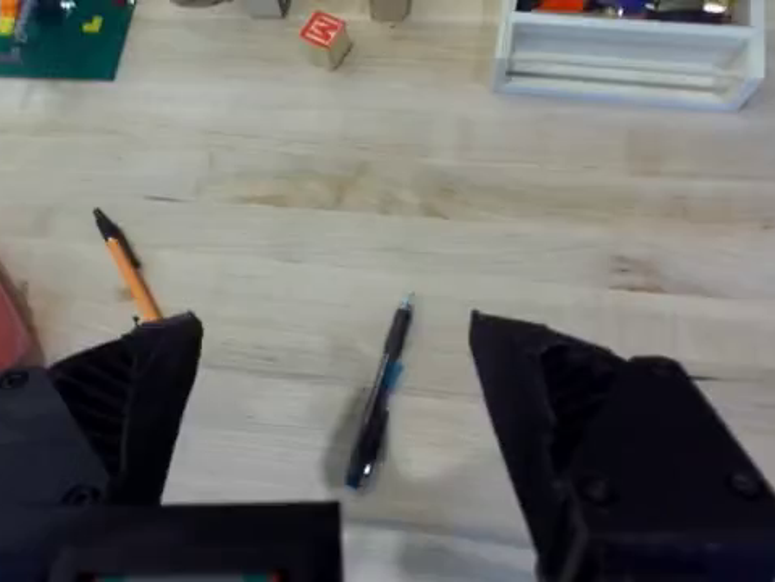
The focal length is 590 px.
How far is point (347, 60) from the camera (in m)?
0.507
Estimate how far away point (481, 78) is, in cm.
48.4
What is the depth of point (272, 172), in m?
0.483
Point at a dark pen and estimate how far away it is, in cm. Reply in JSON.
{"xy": [365, 458], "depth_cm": 39.9}
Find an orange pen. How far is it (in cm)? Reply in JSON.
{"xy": [125, 259], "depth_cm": 46.8}
